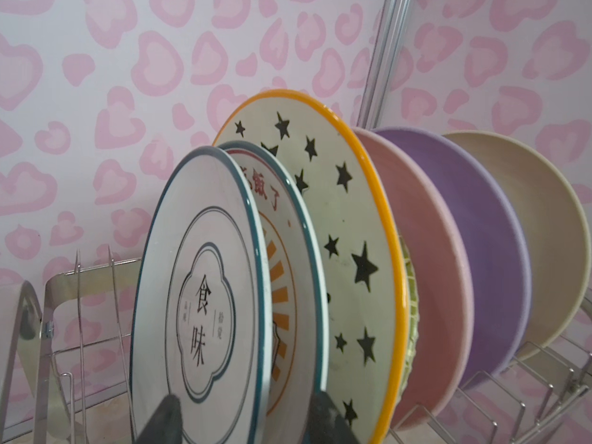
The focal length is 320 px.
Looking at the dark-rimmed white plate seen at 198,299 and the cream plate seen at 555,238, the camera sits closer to the dark-rimmed white plate.
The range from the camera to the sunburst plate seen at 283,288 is 0.164 meters.
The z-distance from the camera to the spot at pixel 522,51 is 0.498 meters.
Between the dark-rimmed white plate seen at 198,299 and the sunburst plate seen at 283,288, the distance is 0.052 meters.
